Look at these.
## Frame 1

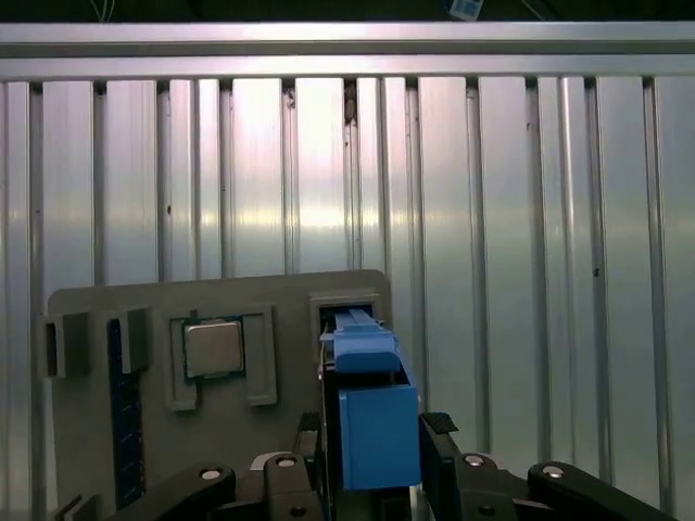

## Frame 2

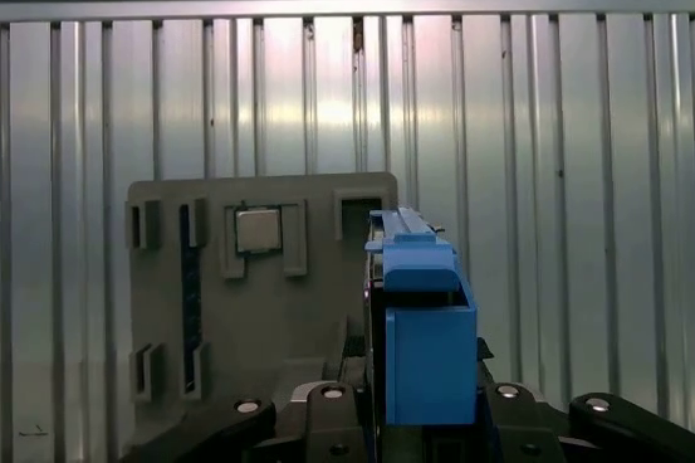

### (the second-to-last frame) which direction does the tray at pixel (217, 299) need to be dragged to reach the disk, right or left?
right

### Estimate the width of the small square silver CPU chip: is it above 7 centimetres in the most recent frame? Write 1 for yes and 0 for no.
0

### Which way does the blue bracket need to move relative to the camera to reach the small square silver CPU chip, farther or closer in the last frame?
farther

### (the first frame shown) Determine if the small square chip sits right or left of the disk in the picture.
left

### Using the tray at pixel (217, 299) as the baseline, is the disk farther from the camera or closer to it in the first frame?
closer

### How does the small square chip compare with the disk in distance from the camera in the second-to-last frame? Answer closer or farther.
farther

